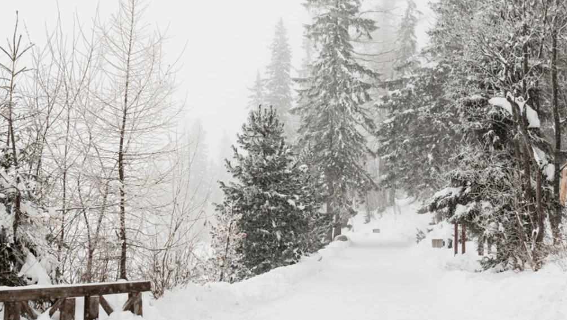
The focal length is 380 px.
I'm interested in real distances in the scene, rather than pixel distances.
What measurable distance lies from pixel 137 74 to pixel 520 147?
1247cm

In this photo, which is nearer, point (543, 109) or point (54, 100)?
point (54, 100)

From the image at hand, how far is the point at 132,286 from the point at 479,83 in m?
12.9

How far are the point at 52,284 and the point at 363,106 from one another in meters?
46.7

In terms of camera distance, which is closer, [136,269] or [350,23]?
[136,269]

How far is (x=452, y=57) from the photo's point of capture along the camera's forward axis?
12.9m

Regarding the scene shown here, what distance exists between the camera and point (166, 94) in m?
7.74

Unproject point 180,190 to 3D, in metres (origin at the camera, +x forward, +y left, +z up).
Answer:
(8.07, 2.22, -0.66)

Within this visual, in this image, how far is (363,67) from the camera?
27957mm

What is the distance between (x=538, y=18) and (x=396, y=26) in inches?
1443

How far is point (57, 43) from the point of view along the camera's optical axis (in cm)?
689

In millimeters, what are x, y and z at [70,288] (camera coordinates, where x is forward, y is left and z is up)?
(5527, 3179, -1920)

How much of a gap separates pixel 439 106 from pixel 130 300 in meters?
23.1

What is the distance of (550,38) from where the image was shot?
12180mm

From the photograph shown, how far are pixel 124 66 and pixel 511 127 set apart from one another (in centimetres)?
1192

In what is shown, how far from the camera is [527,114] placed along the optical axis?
1213 cm

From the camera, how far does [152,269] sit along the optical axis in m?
7.97

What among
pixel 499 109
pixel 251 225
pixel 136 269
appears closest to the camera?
pixel 136 269

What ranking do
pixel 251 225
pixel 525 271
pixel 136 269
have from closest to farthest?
pixel 136 269 < pixel 525 271 < pixel 251 225

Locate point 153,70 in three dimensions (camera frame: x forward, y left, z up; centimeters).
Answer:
(776, 269, 185)

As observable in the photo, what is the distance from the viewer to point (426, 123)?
83.1ft

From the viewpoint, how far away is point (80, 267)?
7.27m

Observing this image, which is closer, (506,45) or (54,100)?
(54,100)
